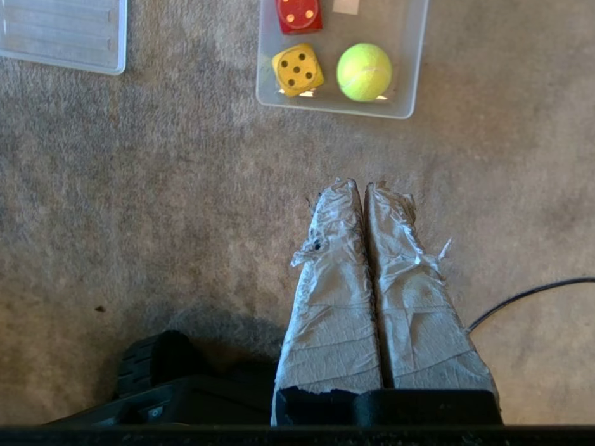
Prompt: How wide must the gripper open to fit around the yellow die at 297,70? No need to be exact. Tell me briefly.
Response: In reality, the yellow die at 297,70 is 5 cm wide.

